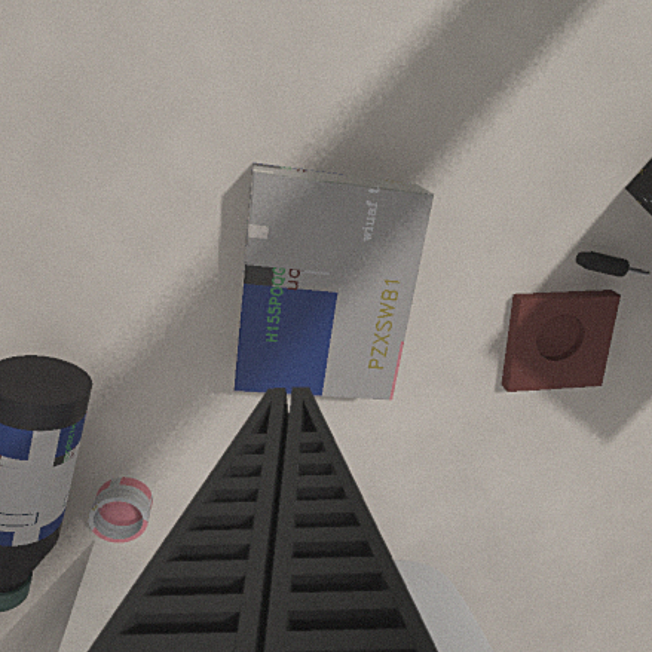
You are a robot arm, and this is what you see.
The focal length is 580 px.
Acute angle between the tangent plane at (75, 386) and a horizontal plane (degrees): 90°
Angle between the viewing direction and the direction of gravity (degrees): 24°
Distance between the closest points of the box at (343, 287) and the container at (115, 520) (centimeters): 10 cm
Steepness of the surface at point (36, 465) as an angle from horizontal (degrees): 24°
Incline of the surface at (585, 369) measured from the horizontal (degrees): 0°
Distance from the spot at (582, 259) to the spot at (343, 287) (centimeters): 15 cm
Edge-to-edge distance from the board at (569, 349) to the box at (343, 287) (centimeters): 7 cm
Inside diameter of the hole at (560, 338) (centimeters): 3 cm
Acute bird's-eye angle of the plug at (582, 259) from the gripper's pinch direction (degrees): 17°
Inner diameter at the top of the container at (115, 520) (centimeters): 3 cm
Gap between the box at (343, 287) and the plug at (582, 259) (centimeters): 10 cm
